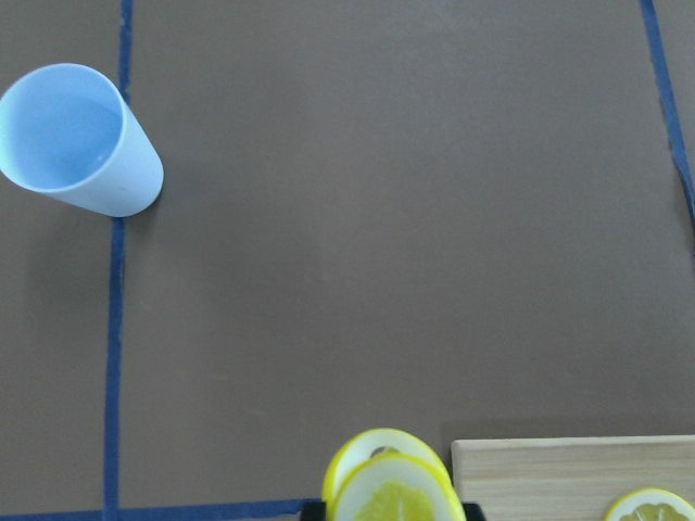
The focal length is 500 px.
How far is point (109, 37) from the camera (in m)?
0.384
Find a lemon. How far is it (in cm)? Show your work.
Pixel: (392, 487)
Endpoints: (341, 486), (451, 486)
Span in the image = 451 - 341 = 110 px
Physical span ≈ 3.2 cm
Distance from the camera = focal length * physical span / span in the image = 500 * 3.2 / 110 = 14.5 cm
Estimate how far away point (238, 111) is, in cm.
36.7
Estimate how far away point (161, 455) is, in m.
0.320
